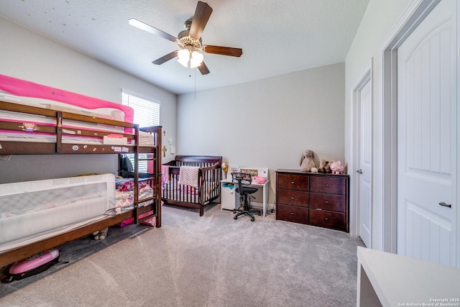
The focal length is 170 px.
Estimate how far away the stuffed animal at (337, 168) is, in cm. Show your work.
Edge pixels: (329, 167), (344, 167)
True size ≈ 23.1 cm
Apparent size = 344 − 329 = 15 px
Depth = focal length × true size / apparent size = 170 × 23.1 / 15 = 261.8 cm
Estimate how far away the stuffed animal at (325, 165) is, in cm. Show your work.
Edge pixels: (324, 159), (324, 172)
True size ≈ 21.7 cm
Apparent size = 172 − 159 = 13 px
Depth = focal length × true size / apparent size = 170 × 21.7 / 13 = 283.8 cm
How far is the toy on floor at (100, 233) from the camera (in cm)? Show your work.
Edge pixels: (92, 235), (108, 229)
True size ≈ 22.7 cm
Apparent size = √((108 − 92)² + (235 − 229)²) = 17 px
Depth = focal length × true size / apparent size = 170 × 22.7 / 17 = 227.0 cm
